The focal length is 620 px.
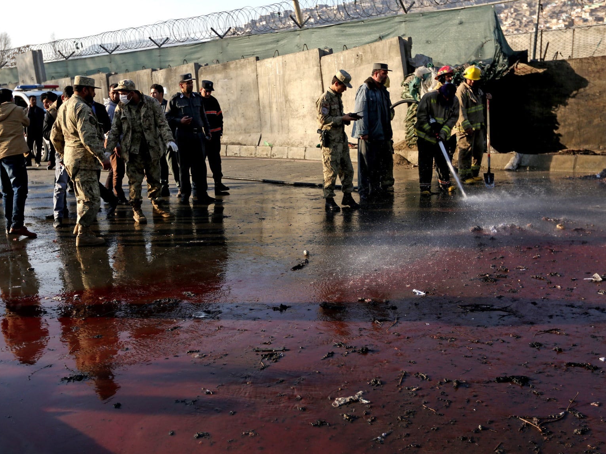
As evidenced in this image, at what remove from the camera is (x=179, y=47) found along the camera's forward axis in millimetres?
19904

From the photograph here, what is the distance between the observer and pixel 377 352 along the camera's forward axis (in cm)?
381

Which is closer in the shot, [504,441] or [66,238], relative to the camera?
[504,441]

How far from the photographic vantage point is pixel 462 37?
12.7 meters

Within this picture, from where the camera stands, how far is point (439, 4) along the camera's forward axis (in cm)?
1341

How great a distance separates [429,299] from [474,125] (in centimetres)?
592

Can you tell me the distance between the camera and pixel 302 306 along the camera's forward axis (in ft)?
15.4

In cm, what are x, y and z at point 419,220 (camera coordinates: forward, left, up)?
(763, -142, 7)

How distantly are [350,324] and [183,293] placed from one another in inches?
61.9

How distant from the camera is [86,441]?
9.51 ft

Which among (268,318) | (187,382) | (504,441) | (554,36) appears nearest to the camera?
(504,441)

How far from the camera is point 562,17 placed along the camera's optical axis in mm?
18165

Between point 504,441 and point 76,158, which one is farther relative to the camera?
point 76,158

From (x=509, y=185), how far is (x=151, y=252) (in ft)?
20.0

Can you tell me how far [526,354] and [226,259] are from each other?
129 inches

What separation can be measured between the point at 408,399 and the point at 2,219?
7.50 meters

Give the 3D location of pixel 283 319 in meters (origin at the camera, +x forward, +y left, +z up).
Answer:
(4.42, 0.14, -0.66)

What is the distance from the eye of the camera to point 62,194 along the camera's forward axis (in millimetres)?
8003

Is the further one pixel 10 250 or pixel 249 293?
pixel 10 250

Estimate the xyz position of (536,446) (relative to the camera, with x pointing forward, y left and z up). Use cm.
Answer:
(281, -103, -97)

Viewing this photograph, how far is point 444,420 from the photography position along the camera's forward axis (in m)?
3.02

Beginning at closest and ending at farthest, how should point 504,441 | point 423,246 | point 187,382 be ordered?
point 504,441 → point 187,382 → point 423,246

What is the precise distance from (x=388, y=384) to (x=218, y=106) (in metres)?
8.04
